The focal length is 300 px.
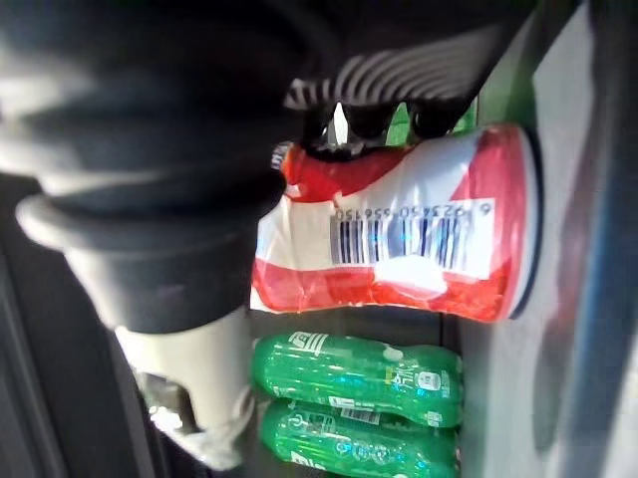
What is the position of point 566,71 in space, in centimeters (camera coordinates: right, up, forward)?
(5.4, 3.8, 6.3)

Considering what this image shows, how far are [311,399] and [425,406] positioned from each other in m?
0.09

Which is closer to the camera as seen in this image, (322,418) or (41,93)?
(41,93)

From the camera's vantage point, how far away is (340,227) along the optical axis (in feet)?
0.31

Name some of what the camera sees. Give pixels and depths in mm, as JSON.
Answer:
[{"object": "chip can", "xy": [400, 240], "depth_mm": 88}]

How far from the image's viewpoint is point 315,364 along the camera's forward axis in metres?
0.25

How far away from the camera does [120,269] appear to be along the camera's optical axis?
0.06 meters

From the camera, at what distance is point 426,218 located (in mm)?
85

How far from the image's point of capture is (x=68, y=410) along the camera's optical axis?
28.8 centimetres

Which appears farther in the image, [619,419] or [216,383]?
[216,383]

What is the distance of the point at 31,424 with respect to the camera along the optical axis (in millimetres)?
261

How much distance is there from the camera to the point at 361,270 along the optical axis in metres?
0.09

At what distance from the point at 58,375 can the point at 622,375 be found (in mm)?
381

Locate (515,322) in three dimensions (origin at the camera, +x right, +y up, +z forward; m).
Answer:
(0.067, -0.023, 0.098)

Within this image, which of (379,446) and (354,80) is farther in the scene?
(379,446)

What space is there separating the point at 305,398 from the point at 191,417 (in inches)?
7.64

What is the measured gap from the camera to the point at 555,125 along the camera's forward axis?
0.225ft

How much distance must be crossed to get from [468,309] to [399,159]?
48 mm
